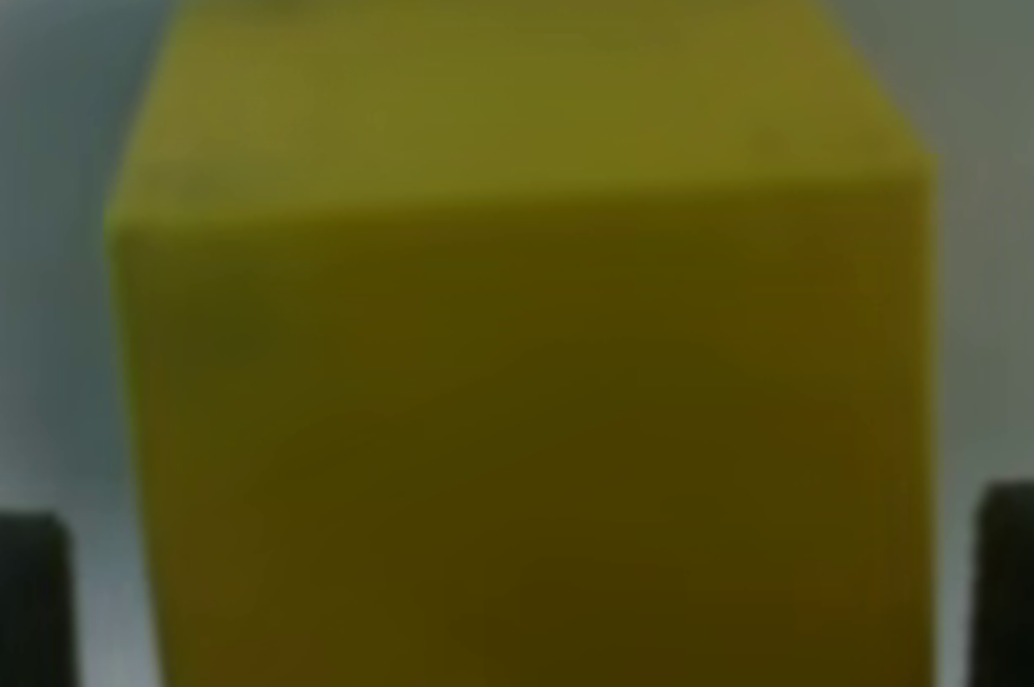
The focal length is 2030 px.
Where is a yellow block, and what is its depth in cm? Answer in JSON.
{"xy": [522, 368], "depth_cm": 10.0}
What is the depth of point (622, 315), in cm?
9.9
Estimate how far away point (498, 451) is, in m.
0.101
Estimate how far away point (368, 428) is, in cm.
10.0
